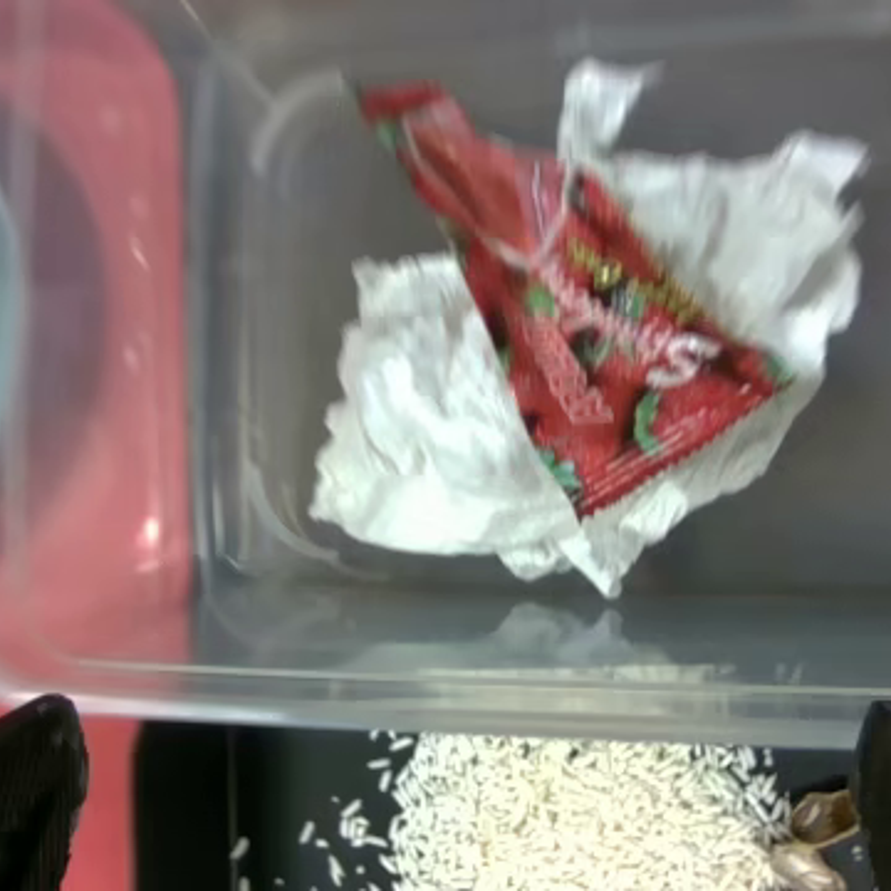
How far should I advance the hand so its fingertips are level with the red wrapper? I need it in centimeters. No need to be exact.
10
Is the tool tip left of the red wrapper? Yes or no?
yes
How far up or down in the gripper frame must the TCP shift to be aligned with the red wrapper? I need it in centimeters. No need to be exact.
up by 1
